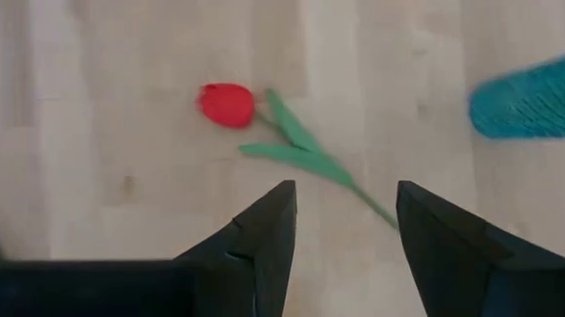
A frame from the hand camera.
(1) From where this photo was taken, how far away is the red rosebud?
[1] 25.3 centimetres [2] 15.5 centimetres [3] 41.3 centimetres
Solution: [1]
(2) is the red rosebud thinner than 6 centimetres across
[1] No [2] Yes
Solution: [2]
